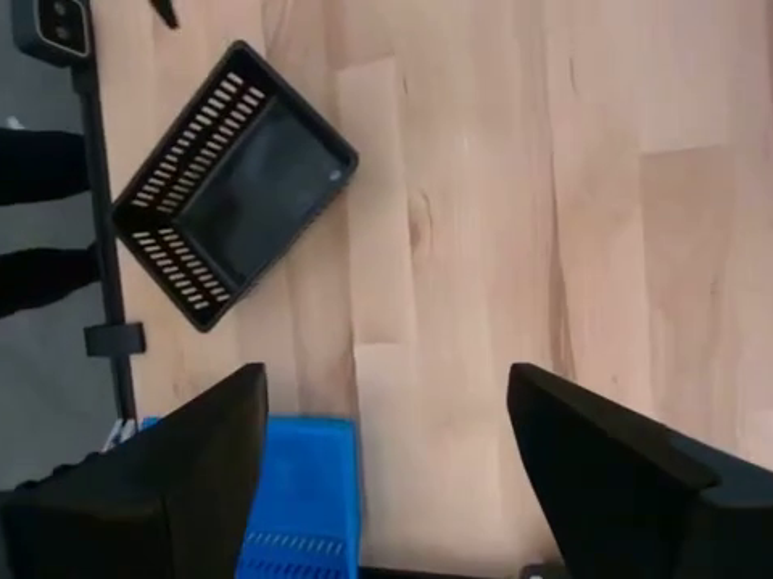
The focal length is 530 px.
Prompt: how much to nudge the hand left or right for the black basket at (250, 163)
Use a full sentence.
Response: The lateral shift required before the jaws line up with the black basket at (250, 163) is 8.1 cm left.

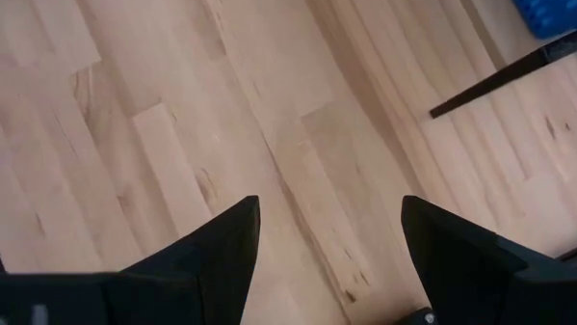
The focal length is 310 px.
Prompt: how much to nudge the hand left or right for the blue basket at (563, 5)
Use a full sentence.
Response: The lateral shift required before the jaws line up with the blue basket at (563, 5) is 14.3 cm right.

